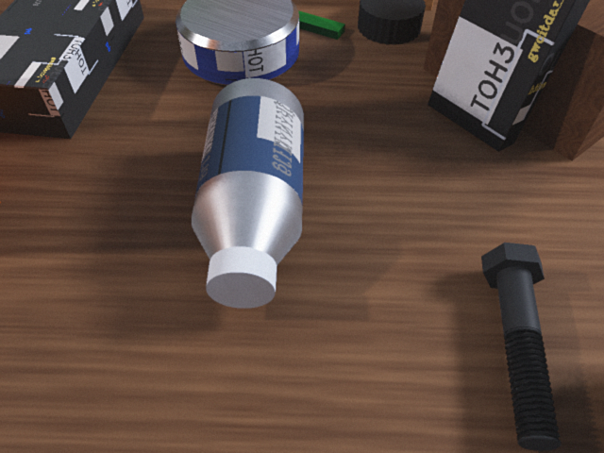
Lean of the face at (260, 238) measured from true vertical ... 47 degrees
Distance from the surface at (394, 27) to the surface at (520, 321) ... 0.245m
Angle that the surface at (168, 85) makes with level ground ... 0 degrees
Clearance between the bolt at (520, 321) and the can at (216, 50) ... 0.189m
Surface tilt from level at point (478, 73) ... 79 degrees
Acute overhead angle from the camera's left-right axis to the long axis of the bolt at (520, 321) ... 83 degrees
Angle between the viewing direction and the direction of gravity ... 39 degrees
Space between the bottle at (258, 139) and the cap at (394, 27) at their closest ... 0.132m
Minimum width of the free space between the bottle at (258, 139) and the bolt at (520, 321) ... 0.089m
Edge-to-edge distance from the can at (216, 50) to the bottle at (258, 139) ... 0.059m
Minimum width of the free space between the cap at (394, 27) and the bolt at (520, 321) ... 0.204m
